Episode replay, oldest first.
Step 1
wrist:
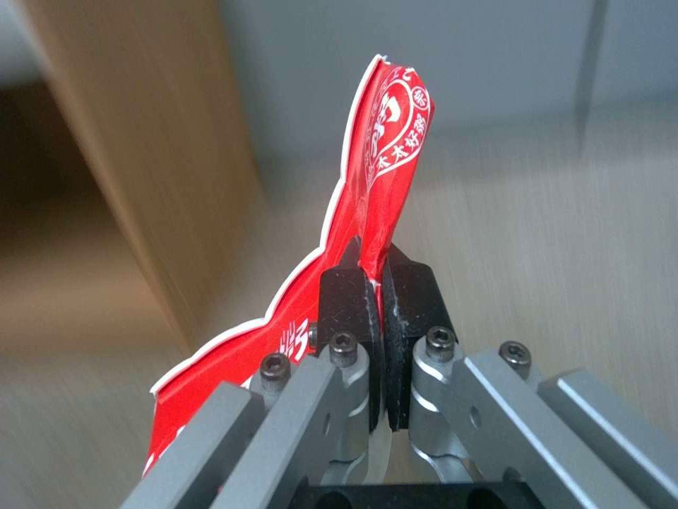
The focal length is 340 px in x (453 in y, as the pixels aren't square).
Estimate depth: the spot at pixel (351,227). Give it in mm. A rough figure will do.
I'd say 145 mm.
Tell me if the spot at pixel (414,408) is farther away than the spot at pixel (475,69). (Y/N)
N
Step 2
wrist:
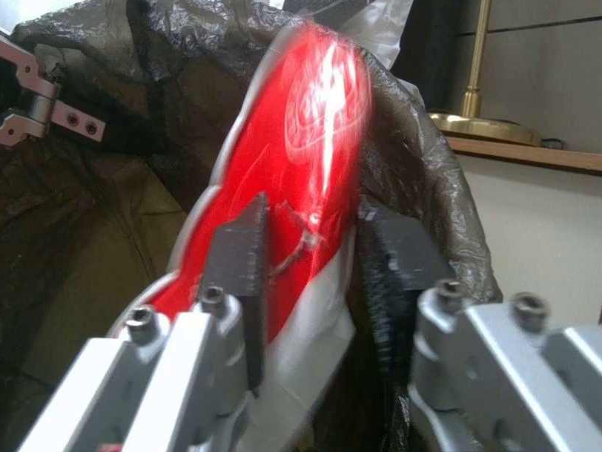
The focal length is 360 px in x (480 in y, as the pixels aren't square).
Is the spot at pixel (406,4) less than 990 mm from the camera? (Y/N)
Y
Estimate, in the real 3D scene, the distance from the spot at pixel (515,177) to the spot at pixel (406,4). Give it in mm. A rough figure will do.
~437 mm
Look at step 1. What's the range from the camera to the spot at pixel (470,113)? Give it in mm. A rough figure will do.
Maybe 473 mm.
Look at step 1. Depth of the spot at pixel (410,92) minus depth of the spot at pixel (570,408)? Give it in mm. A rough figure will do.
The spot at pixel (410,92) is 50 mm farther back.
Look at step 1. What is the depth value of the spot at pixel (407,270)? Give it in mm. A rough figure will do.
119 mm or so.
